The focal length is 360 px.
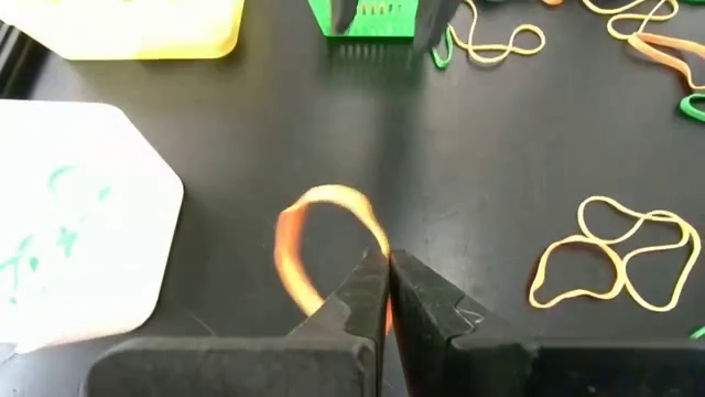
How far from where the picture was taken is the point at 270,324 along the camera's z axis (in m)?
0.244

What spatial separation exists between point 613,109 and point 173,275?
365 millimetres

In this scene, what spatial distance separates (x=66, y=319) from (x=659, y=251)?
36.4 centimetres

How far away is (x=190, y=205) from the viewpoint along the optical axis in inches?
10.86

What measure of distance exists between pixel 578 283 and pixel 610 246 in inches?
1.47

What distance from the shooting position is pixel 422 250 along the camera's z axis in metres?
0.256

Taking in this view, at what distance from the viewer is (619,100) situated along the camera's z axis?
0.288 meters

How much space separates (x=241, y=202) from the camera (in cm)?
27.5

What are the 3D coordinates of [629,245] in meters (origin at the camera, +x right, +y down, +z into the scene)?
(0.194, 0.031, 0.249)

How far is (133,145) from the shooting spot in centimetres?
21.0

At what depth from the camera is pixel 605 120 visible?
282mm

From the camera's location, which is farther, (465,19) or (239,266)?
(465,19)

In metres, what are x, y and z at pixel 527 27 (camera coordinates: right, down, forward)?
(0.152, -0.155, 0.314)

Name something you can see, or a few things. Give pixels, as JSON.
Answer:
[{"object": "orange rubber band", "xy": [314, 245]}]

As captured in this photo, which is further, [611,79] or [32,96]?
[32,96]

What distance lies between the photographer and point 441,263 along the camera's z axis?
252mm

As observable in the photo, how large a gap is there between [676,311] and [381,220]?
0.673 ft

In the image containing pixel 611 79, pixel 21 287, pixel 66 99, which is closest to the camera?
pixel 21 287
